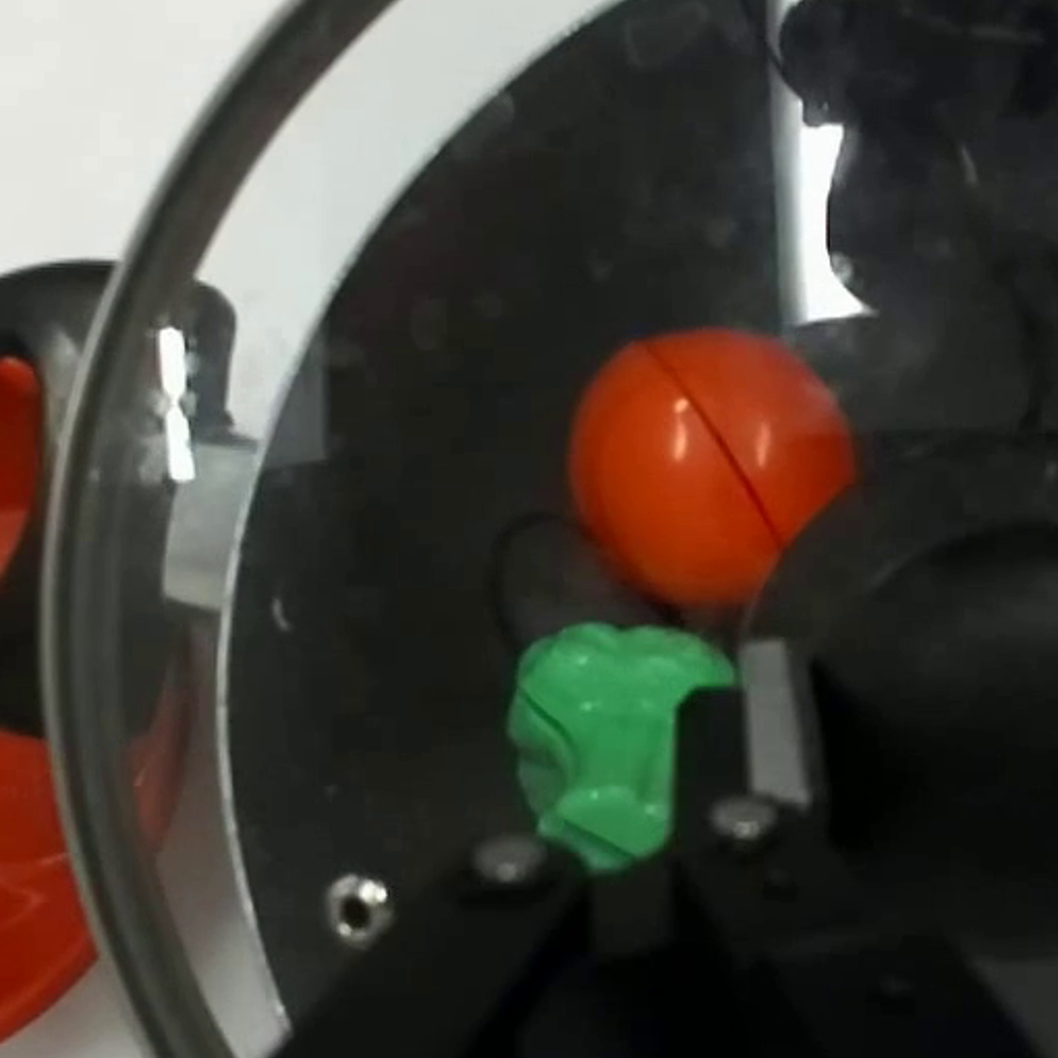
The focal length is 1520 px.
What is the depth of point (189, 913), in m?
0.225
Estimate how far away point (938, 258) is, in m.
0.209
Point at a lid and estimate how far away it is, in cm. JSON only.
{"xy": [799, 210], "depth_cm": 21.0}
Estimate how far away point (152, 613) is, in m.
0.224
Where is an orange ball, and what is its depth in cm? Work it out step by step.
Position in the image: (706, 463)
Endpoints: (610, 559), (789, 352)
Apparent size = √((789 - 610)² + (559 - 352)²) = 274 px
Real size ≈ 3.9 cm
Distance from the camera = focal length · real size / apparent size = 1520 · 3.9 / 274 = 21.6 cm
